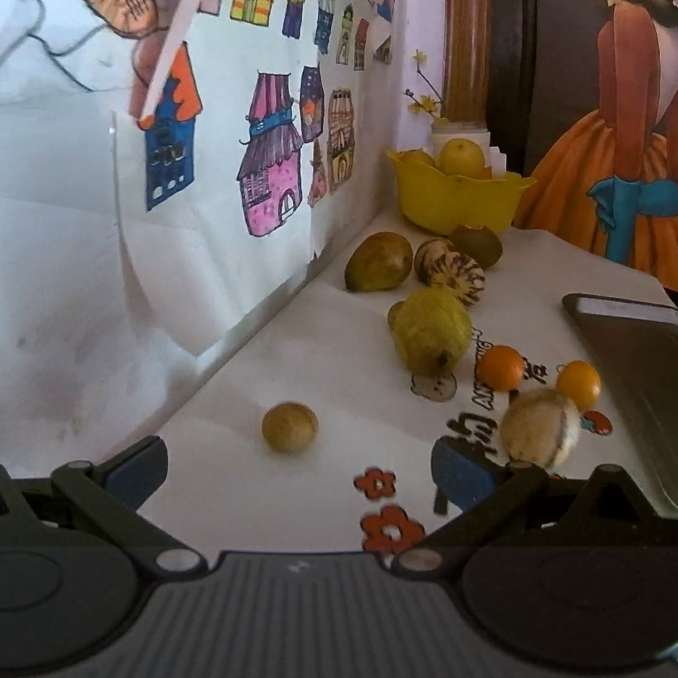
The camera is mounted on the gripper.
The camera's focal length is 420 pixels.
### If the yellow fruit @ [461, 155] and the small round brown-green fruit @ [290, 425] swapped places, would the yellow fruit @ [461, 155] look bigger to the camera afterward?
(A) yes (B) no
(A)

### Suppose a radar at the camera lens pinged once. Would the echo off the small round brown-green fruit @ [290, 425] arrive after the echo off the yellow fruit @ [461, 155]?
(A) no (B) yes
(A)

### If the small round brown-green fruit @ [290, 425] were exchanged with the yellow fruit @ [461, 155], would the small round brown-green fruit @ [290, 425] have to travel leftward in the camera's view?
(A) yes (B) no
(B)

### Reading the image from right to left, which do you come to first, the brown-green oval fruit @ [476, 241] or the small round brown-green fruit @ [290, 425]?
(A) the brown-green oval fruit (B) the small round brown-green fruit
(A)

